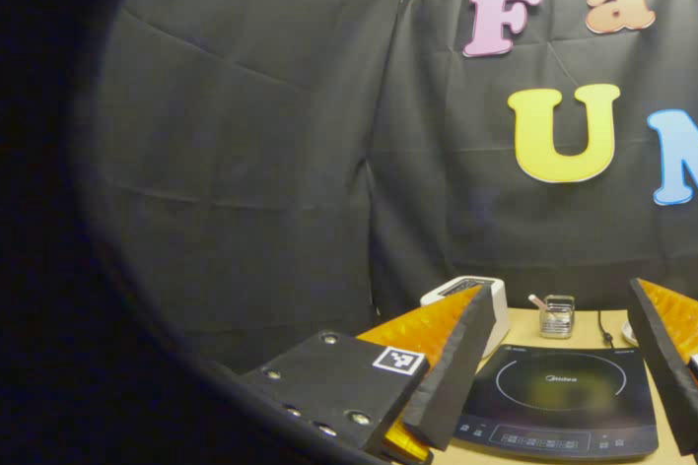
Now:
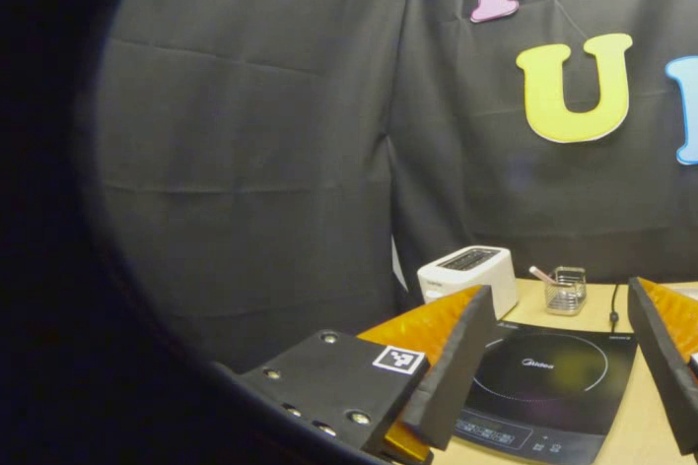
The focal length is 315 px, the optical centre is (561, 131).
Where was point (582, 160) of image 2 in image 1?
[567, 198]
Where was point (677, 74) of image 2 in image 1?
[658, 125]
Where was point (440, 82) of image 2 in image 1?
[427, 112]
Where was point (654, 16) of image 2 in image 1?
[640, 68]
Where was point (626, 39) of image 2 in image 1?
[614, 90]
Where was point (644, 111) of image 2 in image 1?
[626, 157]
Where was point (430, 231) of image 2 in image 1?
[409, 260]
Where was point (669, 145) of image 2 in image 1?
[647, 187]
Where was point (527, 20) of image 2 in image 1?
[520, 60]
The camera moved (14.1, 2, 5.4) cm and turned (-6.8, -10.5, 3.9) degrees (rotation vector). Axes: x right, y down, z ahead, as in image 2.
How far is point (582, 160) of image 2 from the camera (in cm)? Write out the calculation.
Same point in image 1: (567, 198)
Lens distortion: too large to triangulate
Depth ≈ 86.5 cm
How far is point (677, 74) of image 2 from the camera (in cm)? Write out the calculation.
Same point in image 1: (658, 125)
Lens distortion: too large to triangulate
Depth ≈ 81.6 cm
